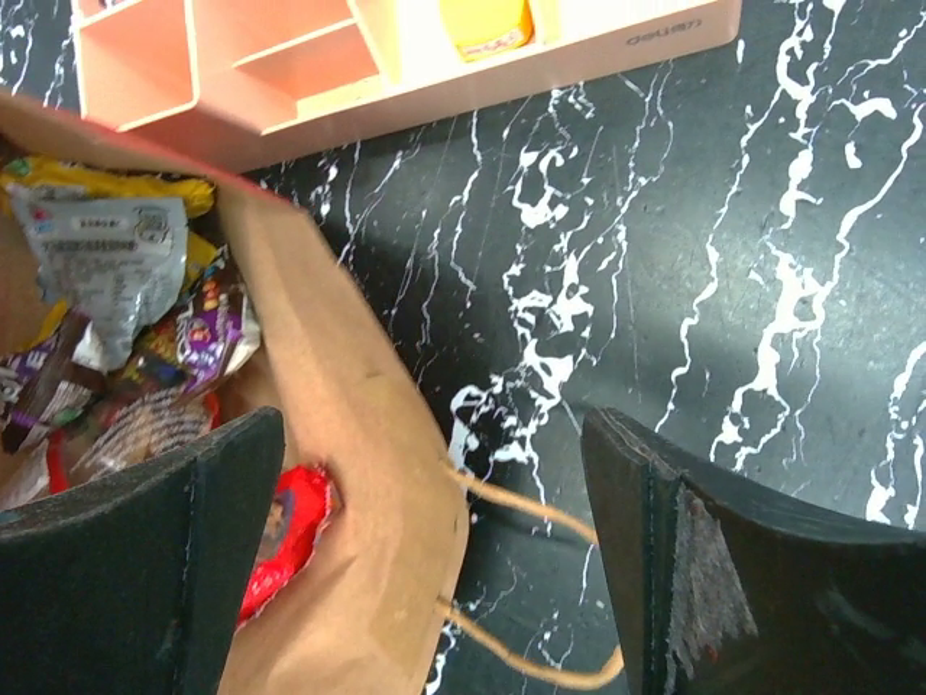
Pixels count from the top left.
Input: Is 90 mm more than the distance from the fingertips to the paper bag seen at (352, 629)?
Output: No
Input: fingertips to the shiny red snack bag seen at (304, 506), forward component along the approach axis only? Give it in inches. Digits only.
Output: 2.0
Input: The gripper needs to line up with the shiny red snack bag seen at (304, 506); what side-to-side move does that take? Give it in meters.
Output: left: 0.076
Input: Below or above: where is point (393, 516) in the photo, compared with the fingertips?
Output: Below
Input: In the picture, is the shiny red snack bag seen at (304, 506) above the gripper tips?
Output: No
